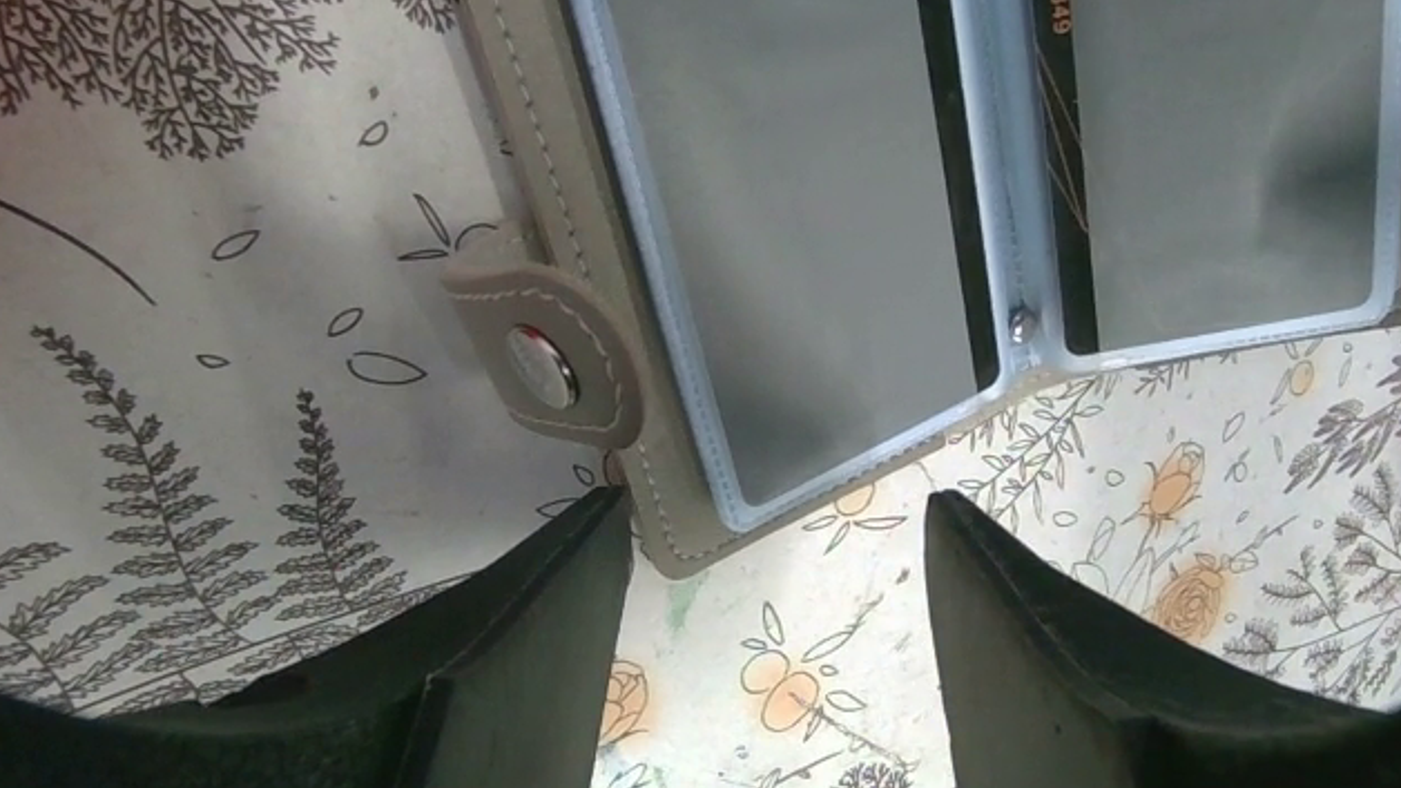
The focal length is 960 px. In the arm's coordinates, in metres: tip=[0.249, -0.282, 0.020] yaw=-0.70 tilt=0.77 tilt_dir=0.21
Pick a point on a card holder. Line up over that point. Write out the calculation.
Card holder: at (784, 56)
Going straight down, the gripper lands at: (767, 498)
Error right in the image ≈ 0.003 m
Error up in the image ≈ 0.066 m
Image right, in the arm's axes = (cos(yaw), sin(yaw)) = (cos(-0.70), sin(-0.70)) = (0.765, -0.644)
Image up, in the arm's axes = (-sin(yaw), cos(yaw)) = (0.644, 0.765)
Move = error right × image right + error up × image up = 0.003 × (0.765, -0.644) + 0.066 × (0.644, 0.765) = (0.045, 0.049) m
Target = tip + move = (0.249, -0.282) + (0.045, 0.049) = (0.294, -0.233) m
Distance to move = √(0.045² + 0.049²) = 0.067 m
Lined up already (within 0.02 m)? 0.067 ≥ 0.02, so no
